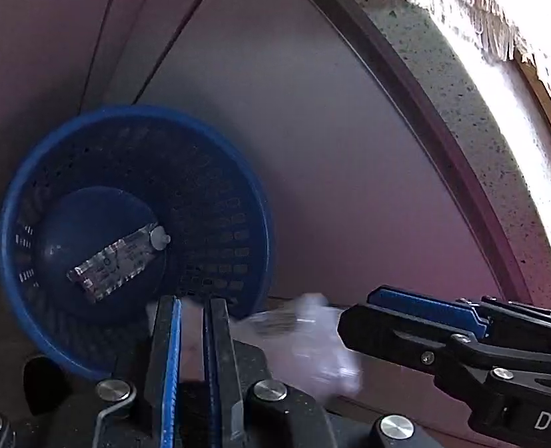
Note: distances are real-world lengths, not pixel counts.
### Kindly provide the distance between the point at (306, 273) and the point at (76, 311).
Roughly 307mm in a straight line.

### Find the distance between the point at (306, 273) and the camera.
550mm.

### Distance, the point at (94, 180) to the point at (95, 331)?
About 200mm.

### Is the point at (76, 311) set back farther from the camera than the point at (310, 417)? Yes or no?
yes

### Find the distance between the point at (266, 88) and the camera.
Depth: 330mm.

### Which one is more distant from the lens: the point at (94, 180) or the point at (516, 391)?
Probably the point at (94, 180).

